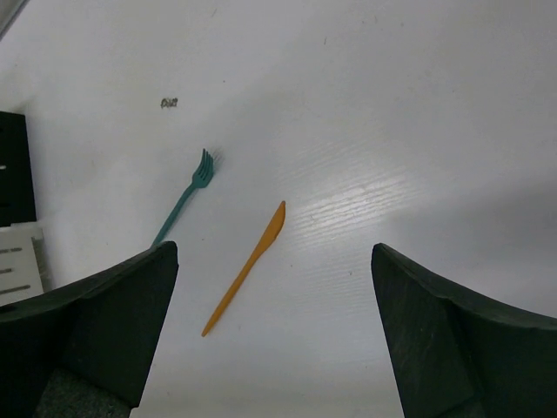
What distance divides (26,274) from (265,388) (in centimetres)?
43.8

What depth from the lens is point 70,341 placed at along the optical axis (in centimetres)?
7.7

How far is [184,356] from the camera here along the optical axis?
1.372ft

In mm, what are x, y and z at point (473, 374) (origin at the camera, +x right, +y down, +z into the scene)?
(37, 33, 67)

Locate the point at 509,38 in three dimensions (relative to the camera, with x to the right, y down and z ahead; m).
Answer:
(0.158, -0.118, 0.238)

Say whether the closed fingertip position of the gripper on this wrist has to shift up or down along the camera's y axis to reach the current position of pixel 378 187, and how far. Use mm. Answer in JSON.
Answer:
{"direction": "up", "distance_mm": 35}

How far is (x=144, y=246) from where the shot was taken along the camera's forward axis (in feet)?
1.459

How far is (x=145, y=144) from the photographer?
0.433m

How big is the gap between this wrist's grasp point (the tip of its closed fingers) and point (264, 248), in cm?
20.3

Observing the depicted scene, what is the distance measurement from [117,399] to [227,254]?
0.278 metres

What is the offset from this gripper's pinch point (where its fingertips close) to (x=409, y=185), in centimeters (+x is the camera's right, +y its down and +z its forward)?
(10.6, -3.6, 12.8)

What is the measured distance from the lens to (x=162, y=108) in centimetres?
41.5

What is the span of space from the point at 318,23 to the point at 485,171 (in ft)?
0.634

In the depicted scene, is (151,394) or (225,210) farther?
(151,394)

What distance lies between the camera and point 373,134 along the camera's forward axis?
0.289m

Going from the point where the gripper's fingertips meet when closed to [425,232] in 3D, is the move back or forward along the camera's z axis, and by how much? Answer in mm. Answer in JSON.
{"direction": "forward", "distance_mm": 124}

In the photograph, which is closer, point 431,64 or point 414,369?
point 414,369

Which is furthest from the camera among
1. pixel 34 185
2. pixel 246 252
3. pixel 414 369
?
pixel 34 185

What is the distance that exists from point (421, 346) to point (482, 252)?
7.65 inches

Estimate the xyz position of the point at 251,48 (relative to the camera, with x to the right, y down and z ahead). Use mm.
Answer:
(-36, -161, 347)

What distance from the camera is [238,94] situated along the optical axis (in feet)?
1.172

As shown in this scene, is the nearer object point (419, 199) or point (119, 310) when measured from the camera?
point (119, 310)

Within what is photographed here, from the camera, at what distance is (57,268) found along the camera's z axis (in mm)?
560

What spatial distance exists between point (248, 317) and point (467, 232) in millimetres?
231

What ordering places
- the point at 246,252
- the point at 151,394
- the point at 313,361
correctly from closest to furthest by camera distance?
1. the point at 313,361
2. the point at 246,252
3. the point at 151,394

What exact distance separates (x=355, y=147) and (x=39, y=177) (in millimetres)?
552

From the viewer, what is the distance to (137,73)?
1.429ft
